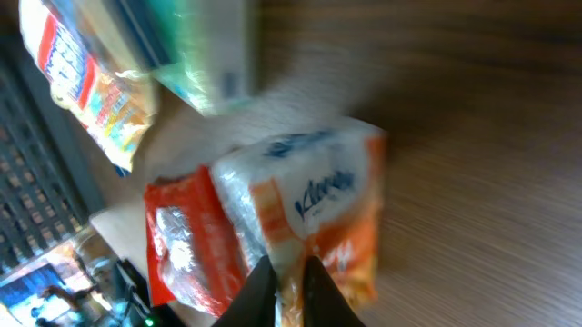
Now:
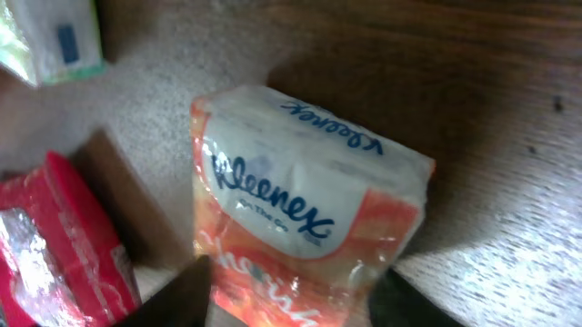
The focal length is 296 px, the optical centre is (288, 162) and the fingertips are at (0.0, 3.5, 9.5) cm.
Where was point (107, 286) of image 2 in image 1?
[232, 278]
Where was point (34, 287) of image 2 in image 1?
[178, 270]
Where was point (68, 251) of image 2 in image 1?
[205, 244]
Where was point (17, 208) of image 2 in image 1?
[173, 207]
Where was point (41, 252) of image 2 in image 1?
[186, 242]
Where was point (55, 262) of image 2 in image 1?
[195, 252]
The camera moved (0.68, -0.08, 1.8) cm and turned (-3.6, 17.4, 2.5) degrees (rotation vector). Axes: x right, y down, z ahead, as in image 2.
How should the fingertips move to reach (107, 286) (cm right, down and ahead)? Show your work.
In image 1: (232, 278)
Lens distortion: small
With the camera's turn undone = (232, 278) rotated by (3.6, -17.4, -2.5) degrees = (138, 273)
Parallax in x = 138 - 107 = 31 px
Pixels from centre = 138 - 288 = -150 px
Depth = (focal length * move right - pixels from centre * move ahead) / parallax = (296 * 0.68 - (-150) * 1.8) / 31 = (201.28 - (-270)) / 31 = 471.28 / 31 = 15.2 cm
Right of the camera: about -9.4 cm
Down from the camera: about 6.5 cm
From the fingertips = (right, down, depth) - fingertips = (-9.4, 6.5, 15.2) - (0.0, 3.5, 9.5) = (-9.4, 3.0, 5.7) cm
Is that point where the fingertips would close? no
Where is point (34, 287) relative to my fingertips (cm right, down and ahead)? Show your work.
In image 1: (178, 270)
Lens distortion: small, but the parallax is too slight for a reliable depth
Depth by eye: about 16.6 cm
Right of the camera: about -14.4 cm
Down from the camera: about 7.1 cm
From the fingertips = (right, down, depth) - fingertips = (-14.4, 7.1, 16.6) - (0.0, 3.5, 9.5) = (-14.4, 3.6, 7.1) cm
Is that point where the fingertips would close? no
